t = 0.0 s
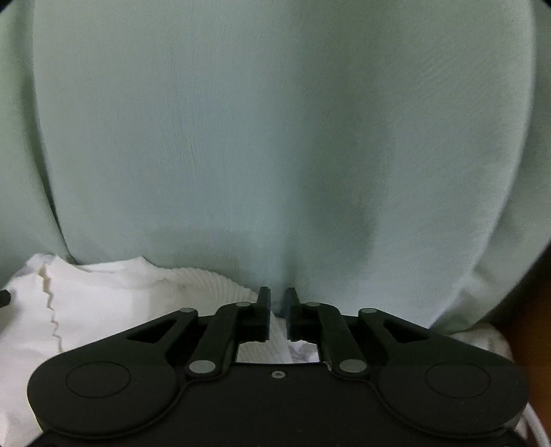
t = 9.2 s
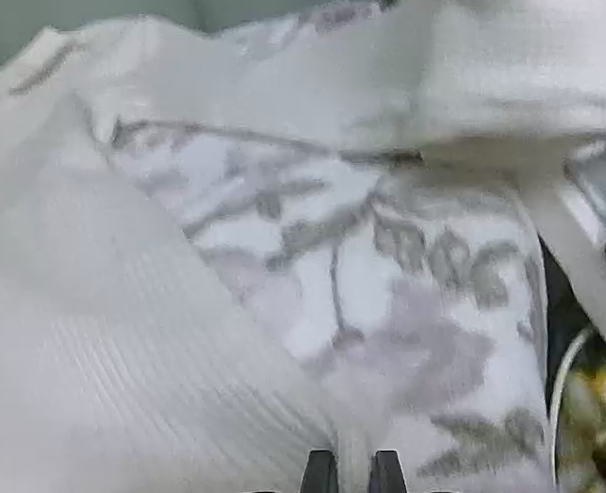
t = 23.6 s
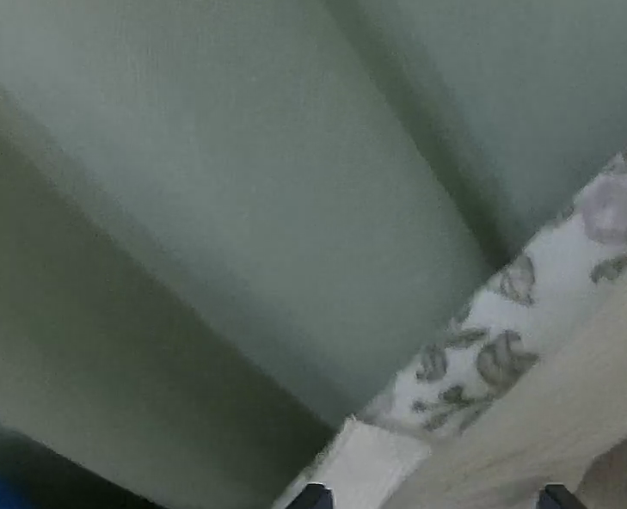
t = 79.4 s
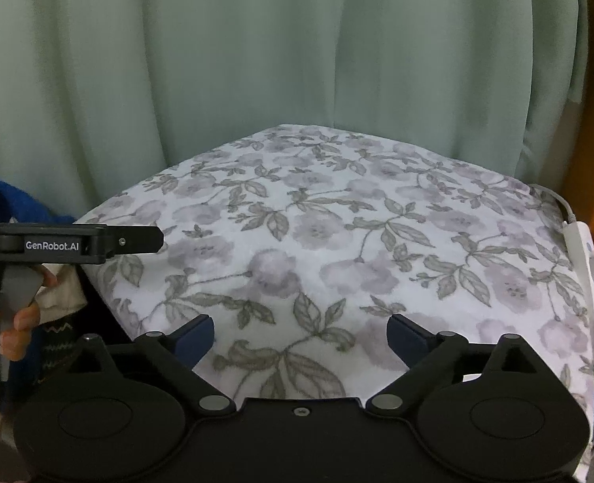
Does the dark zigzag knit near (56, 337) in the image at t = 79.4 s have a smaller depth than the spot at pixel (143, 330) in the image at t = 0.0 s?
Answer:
No.
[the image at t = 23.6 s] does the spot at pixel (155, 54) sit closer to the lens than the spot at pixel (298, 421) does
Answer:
Yes.
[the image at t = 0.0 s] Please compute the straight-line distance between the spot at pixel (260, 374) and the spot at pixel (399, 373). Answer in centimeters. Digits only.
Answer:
3.4
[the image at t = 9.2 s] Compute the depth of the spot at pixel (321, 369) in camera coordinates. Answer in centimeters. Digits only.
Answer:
21.9
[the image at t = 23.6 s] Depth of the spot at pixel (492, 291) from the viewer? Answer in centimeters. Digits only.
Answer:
28.3
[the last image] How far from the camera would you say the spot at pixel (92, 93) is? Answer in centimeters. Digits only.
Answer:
38.8
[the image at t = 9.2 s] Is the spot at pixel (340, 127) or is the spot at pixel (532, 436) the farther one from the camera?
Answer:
spot at pixel (340, 127)
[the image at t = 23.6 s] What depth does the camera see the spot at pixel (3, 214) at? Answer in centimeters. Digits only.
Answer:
29.7
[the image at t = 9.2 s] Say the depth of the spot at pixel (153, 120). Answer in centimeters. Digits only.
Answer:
43.5
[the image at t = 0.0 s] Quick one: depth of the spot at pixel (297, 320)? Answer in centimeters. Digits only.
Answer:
9.4
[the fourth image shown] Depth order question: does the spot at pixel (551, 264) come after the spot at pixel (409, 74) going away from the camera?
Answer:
No.
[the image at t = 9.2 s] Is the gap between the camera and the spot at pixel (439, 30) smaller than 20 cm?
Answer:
No.
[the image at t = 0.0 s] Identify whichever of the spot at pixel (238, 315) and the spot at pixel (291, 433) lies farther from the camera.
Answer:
spot at pixel (238, 315)
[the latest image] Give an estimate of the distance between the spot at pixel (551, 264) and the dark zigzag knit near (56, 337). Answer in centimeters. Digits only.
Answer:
66.9
